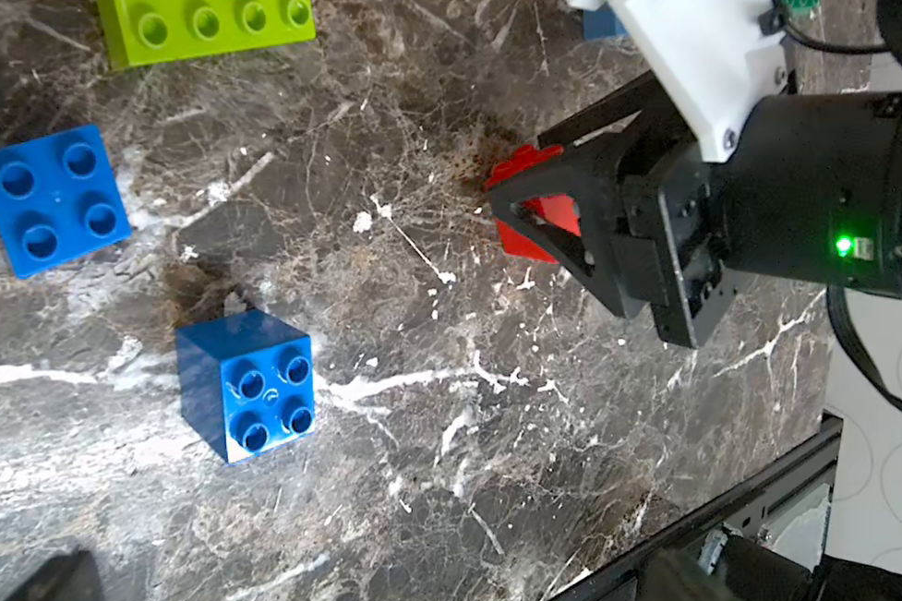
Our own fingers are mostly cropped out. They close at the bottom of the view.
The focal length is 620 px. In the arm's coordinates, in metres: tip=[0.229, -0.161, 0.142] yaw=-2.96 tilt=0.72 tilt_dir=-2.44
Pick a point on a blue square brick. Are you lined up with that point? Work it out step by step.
Blue square brick: at (51, 192)
Spot straight below the gripper: (114, 356)
Offset right in the picture ≈ -0.019 m
Offset up in the picture ≈ 0.051 m
Picture right, in the arm's axes = (cos(yaw), sin(yaw)) = (cos(-2.96), sin(-2.96)) = (-0.984, -0.181)
Picture up, in the arm's axes = (-sin(yaw), cos(yaw)) = (0.181, -0.984)
Move = offset right × picture right + offset up × picture up = -0.019 × (-0.984, -0.181) + 0.051 × (0.181, -0.984) = (0.028, -0.047) m
Target = tip + move = (0.229, -0.161) + (0.028, -0.047) = (0.257, -0.208) m
Distance to move = √(0.028² + (-0.047)²) = 0.055 m
Lined up (within 0.02 m)? 0.055 ≥ 0.02, so no
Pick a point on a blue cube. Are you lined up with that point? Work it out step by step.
Blue cube: at (247, 354)
Spot straight below the gripper: (114, 356)
Offset right in the picture ≈ 0.029 m
Offset up in the picture ≈ 0.004 m
Picture right, in the arm's axes = (cos(yaw), sin(yaw)) = (cos(-2.96), sin(-2.96)) = (-0.984, -0.181)
Picture up, in the arm's axes = (-sin(yaw), cos(yaw)) = (0.181, -0.984)
Move = offset right × picture right + offset up × picture up = 0.029 × (-0.984, -0.181) + 0.004 × (0.181, -0.984) = (-0.028, -0.009) m
Target = tip + move = (0.229, -0.161) + (-0.028, -0.009) = (0.201, -0.170) m
Distance to move = √((-0.028)² + (-0.009)²) = 0.029 m
Lined up (within 0.02 m)? 0.029 ≥ 0.02, so no
